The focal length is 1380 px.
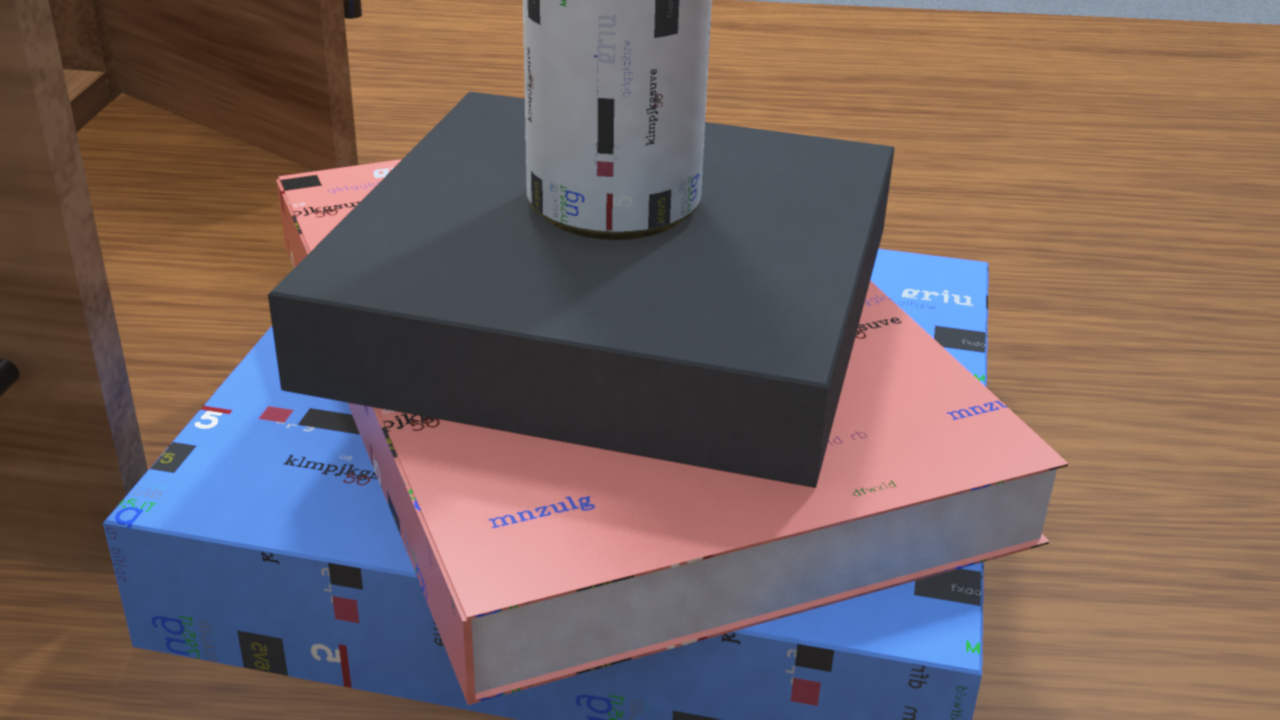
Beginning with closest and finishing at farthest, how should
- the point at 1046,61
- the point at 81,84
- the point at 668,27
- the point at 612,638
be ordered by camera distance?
the point at 612,638 < the point at 668,27 < the point at 81,84 < the point at 1046,61

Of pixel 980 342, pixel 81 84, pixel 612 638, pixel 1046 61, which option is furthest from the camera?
pixel 1046 61

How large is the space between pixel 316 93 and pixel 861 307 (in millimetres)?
341

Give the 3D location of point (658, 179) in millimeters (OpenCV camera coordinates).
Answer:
(5, -51, 393)

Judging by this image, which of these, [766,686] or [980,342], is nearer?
[766,686]

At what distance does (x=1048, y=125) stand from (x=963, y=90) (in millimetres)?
61

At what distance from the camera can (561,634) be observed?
0.336 metres

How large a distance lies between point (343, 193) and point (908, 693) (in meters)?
0.270

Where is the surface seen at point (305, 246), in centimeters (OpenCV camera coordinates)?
(-11.3, -3.8, 46.7)

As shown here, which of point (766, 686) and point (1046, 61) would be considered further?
point (1046, 61)

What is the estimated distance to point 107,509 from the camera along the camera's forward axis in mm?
422

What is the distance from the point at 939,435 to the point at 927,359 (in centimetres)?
3.9

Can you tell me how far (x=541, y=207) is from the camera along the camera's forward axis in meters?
0.406

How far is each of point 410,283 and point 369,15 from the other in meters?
0.556

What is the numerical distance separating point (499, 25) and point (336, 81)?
24.2 cm

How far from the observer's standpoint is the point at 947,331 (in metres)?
0.485

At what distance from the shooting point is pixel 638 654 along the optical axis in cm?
34.8

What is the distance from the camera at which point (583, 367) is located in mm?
360

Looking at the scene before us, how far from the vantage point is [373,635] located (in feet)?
1.274

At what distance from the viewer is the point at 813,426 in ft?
1.151

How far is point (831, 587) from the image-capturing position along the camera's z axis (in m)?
0.366

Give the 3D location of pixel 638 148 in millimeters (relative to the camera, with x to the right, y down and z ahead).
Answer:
(0, -59, 385)
